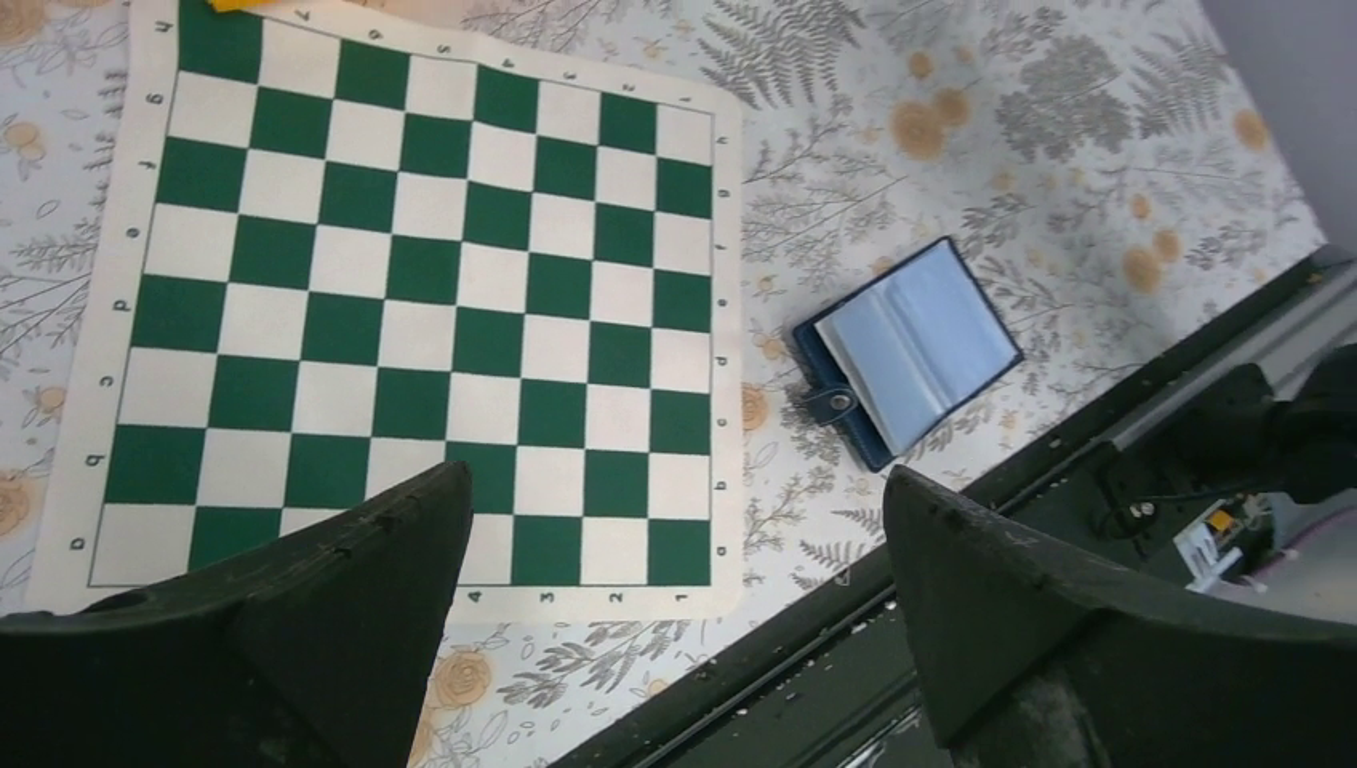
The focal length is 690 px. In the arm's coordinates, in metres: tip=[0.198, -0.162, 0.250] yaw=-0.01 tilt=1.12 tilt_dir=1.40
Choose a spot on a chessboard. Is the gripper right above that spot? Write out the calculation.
Chessboard: at (416, 264)
Going straight down, the gripper lands at: (541, 518)
Gap right in the picture ≈ -0.073 m
Gap up in the picture ≈ 0.134 m
Picture right, in the arm's axes = (cos(yaw), sin(yaw)) = (cos(-0.01), sin(-0.01)) = (1.000, -0.010)
Picture up, in the arm's axes = (-sin(yaw), cos(yaw)) = (0.010, 1.000)
Move = gap right × picture right + gap up × picture up = -0.073 × (1.000, -0.010) + 0.134 × (0.010, 1.000) = (-0.072, 0.135) m
Target = tip + move = (0.198, -0.162) + (-0.072, 0.135) = (0.126, -0.027) m
Length of the move = √((-0.072)² + 0.135²) = 0.153 m
Lined up (within 0.02 m)? 0.153 ≥ 0.02, so no
